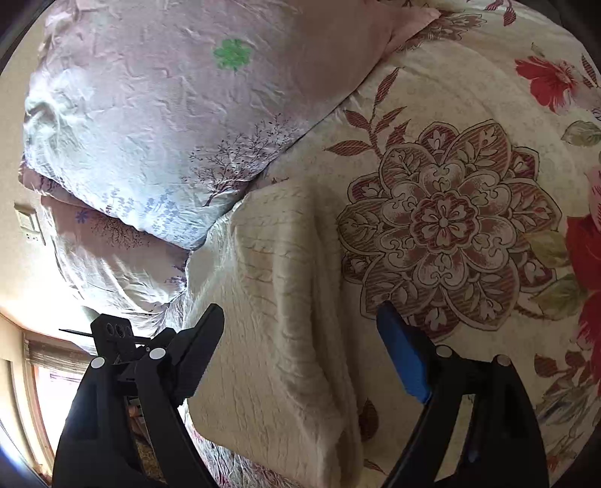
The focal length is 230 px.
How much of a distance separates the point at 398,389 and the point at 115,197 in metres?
0.306

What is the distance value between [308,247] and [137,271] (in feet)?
1.059

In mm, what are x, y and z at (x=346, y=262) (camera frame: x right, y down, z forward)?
(31, 13, 149)

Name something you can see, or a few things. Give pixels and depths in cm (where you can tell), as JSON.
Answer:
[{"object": "wall switch", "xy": [28, 225]}, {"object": "bed", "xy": [438, 219], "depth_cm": 11.0}]

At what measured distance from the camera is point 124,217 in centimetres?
23.5

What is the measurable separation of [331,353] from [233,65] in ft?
0.600

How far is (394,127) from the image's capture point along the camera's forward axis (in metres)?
0.139

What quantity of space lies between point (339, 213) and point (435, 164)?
7.4 centimetres

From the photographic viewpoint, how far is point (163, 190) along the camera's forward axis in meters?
0.195

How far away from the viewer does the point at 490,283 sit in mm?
83

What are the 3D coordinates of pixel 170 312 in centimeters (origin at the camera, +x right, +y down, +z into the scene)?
(-28.8, 15.3, 44.0)

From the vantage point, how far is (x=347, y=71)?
0.146 metres

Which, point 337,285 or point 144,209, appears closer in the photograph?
point 337,285

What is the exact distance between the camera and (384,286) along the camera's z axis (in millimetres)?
128

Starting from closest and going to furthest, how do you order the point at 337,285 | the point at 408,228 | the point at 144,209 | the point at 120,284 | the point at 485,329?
1. the point at 485,329
2. the point at 408,228
3. the point at 337,285
4. the point at 144,209
5. the point at 120,284

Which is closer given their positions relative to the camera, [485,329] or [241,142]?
[485,329]

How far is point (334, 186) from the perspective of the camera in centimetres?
16.7

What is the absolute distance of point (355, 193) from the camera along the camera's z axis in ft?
0.506
